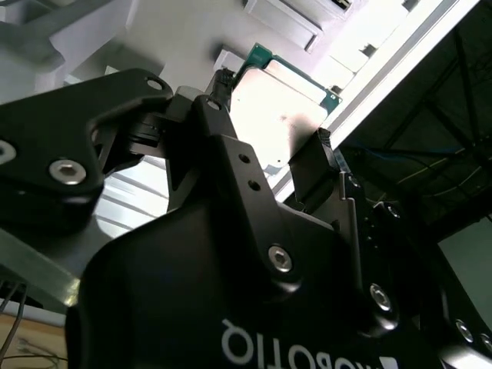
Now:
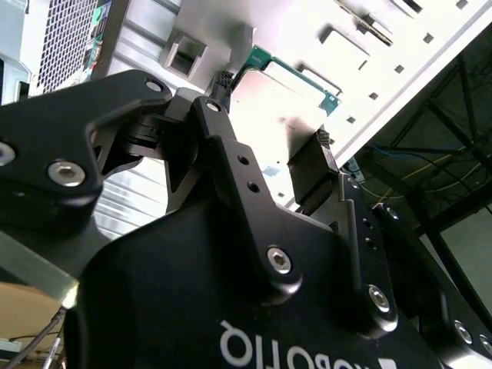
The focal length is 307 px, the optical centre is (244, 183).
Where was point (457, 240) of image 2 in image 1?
[456, 251]
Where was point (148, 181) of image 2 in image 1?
hidden
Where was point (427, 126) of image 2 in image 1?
[424, 126]
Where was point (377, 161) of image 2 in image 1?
[370, 163]
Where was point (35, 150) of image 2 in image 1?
on the gripper
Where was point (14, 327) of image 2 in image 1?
out of view
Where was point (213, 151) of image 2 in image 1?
on the gripper
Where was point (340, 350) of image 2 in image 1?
on the gripper
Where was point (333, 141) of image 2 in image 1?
hidden
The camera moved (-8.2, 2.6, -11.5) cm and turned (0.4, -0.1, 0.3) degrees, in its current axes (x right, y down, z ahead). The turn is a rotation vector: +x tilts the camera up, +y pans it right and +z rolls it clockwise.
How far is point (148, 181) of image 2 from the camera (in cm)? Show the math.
Same point in image 1: hidden, so can't triangulate
Depth by eye ≈ 46.6 cm
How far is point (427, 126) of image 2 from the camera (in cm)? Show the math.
Same point in image 1: (424, 126)
Lens distortion: small
Without the rotation = (424, 126) rotated by (-0.4, 0.1, -0.3) degrees = (424, 127)
Parallax in x = 424 − 427 = -3 px, too small to triangulate
Depth by eye ≈ 132.6 cm
